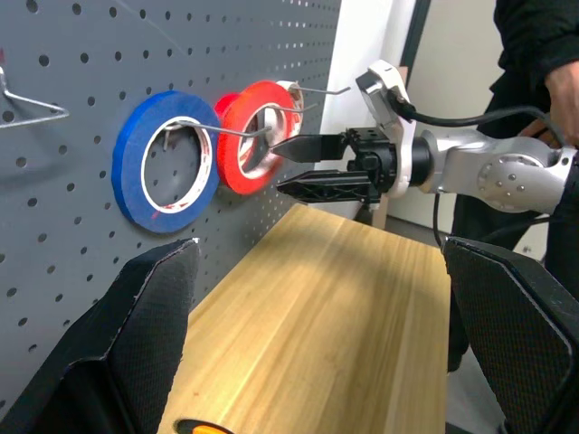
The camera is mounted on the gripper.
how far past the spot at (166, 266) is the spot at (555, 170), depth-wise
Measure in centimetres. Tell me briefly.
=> It's 22.1 cm deeper.
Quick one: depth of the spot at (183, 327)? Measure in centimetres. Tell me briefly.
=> Close to 9.0 cm.
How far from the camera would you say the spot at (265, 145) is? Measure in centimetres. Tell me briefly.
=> Its depth is about 41.0 cm.
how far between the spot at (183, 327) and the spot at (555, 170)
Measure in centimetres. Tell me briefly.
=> That's roughly 34.1 cm.
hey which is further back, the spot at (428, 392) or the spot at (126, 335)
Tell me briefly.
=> The spot at (428, 392).
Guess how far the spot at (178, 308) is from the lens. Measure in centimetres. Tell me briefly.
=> I'd estimate 8.7 cm.
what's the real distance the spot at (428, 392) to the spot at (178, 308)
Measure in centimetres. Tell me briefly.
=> 35.6 cm or so.
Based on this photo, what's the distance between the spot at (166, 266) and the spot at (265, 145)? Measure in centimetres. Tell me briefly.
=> Roughly 34.4 cm.
